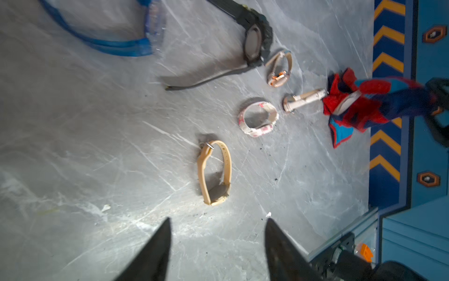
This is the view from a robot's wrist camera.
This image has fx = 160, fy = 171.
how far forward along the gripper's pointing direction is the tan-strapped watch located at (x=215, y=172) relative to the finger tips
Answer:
11.8 centimeters
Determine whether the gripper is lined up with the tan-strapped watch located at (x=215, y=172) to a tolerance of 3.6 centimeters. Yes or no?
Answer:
no
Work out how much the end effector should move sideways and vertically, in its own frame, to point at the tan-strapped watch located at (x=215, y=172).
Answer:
0.6 centimeters left, 5.5 centimeters down
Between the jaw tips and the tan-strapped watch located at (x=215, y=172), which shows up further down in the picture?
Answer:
the jaw tips
